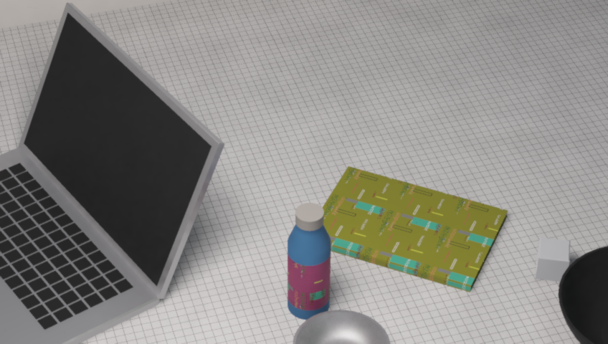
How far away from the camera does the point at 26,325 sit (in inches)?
65.26

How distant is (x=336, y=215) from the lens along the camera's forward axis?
1799 mm

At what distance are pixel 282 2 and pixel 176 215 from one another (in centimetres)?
57.5

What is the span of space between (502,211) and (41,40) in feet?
2.255

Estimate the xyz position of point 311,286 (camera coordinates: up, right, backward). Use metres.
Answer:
(-0.123, 0.008, -1.649)

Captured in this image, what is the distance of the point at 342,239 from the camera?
1.768 meters

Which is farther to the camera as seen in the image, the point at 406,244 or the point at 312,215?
the point at 406,244

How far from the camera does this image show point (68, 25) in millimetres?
1809

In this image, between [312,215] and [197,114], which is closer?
[312,215]

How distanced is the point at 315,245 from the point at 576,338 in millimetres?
291

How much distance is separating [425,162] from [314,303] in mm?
304

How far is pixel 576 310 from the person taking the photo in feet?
5.460

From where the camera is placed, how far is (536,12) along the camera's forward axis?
2.138 m

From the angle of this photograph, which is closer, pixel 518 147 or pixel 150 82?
pixel 150 82

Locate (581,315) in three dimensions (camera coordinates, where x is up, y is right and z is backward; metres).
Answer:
(-0.156, 0.302, -1.668)

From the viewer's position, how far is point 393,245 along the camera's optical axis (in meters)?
1.761

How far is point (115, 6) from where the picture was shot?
2.133 m

